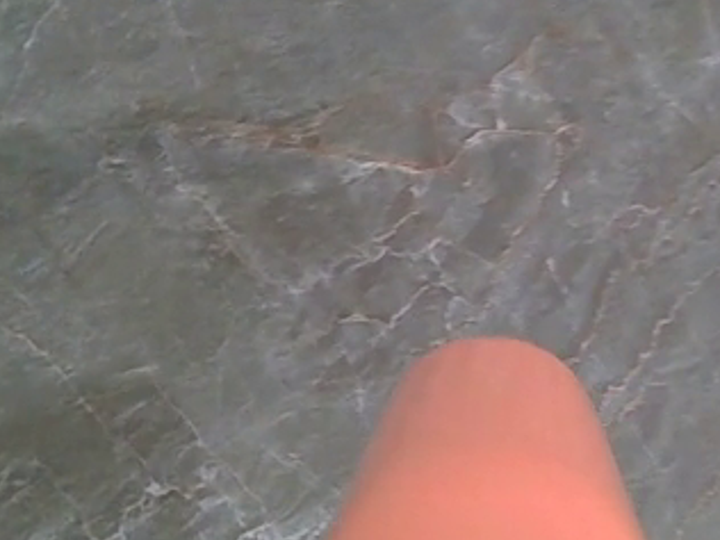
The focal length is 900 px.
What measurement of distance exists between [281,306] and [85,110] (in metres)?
0.040

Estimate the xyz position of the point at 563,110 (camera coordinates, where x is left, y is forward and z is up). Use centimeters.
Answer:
(-4.1, 17.9, 3.2)

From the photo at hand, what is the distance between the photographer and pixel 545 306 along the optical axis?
6.65 inches

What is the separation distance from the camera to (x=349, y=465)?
0.472 ft

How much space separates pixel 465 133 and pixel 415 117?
0.011m

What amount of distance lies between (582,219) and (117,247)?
3.60 inches

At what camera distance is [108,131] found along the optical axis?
5.22 inches

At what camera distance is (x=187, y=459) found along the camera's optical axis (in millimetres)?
131

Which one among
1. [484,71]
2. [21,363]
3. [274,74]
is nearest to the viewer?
[21,363]

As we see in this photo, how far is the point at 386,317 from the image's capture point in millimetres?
151

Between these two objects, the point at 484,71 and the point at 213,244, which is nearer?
the point at 213,244

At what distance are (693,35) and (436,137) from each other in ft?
0.273

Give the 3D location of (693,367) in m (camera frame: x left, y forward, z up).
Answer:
(-0.073, 0.188, -0.021)

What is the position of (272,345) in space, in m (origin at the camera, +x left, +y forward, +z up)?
(0.013, 0.140, -0.012)

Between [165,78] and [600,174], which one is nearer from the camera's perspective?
[165,78]

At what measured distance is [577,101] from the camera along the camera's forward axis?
181mm

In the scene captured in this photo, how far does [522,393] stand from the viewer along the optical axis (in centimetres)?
7.9

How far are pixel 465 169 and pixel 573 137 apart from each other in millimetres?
29

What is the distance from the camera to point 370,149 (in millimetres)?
154

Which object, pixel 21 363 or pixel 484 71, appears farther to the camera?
pixel 484 71

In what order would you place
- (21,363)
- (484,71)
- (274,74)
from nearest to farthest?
(21,363)
(274,74)
(484,71)

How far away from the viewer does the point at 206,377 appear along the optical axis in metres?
0.134

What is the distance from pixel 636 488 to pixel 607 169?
0.215 feet
